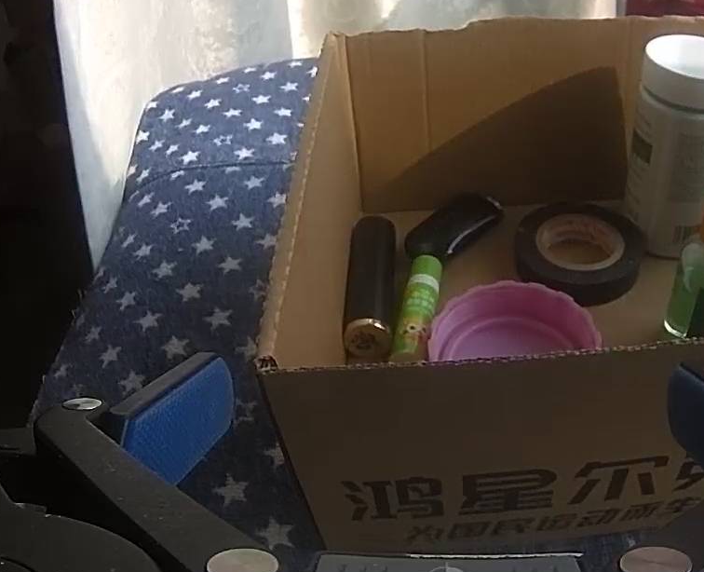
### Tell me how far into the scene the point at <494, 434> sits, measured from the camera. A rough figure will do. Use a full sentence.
The depth of the point at <494, 434> is 0.17 m.

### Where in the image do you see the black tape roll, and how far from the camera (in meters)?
<578, 252>, 0.33 m

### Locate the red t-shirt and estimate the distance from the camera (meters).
The camera can't see the red t-shirt from here.

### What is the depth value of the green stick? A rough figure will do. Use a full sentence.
Measured from the camera, the green stick is 0.31 m away.

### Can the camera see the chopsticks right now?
no

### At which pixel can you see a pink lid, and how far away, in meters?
<510, 327>, 0.30 m

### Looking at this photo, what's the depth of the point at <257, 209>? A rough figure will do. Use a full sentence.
The point at <257, 209> appears at a camera distance of 0.38 m.

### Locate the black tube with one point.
<371, 276>

